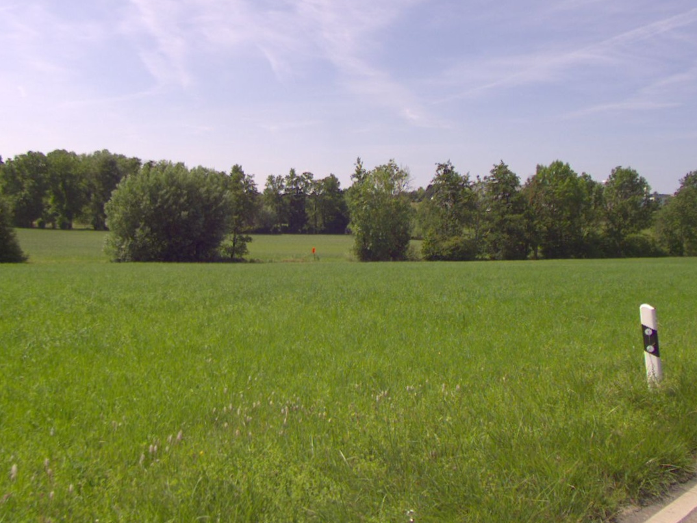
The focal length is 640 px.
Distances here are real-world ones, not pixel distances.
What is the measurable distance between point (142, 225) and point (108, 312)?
195ft

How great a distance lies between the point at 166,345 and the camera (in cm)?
784

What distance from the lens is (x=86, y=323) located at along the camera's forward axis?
383 inches

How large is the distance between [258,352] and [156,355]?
4.33ft

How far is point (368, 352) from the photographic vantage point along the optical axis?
27.4 ft

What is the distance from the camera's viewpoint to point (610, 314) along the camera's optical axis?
575 inches

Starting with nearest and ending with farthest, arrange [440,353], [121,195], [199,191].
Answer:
[440,353] → [121,195] → [199,191]

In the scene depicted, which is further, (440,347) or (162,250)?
(162,250)

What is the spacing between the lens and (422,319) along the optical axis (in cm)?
1147

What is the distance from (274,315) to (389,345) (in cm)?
258

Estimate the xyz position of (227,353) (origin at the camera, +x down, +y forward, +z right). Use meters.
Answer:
(1.02, 7.38, -1.41)

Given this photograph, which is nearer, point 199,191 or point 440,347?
point 440,347

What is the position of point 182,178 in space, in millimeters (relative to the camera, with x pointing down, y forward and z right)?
(-8824, 70000, -18395)

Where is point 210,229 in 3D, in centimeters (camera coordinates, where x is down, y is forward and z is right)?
(-360, 7276, -1591)

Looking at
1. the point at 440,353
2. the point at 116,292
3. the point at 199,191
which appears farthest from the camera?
the point at 199,191

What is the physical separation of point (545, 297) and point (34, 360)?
14548mm

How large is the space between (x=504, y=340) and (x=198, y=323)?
4497 millimetres

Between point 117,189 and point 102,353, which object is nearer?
point 102,353

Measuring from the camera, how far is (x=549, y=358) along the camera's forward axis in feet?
27.3

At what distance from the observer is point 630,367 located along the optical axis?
7.77 metres

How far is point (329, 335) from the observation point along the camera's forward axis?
362 inches

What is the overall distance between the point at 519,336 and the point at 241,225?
69906 millimetres

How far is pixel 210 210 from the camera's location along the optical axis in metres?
71.8
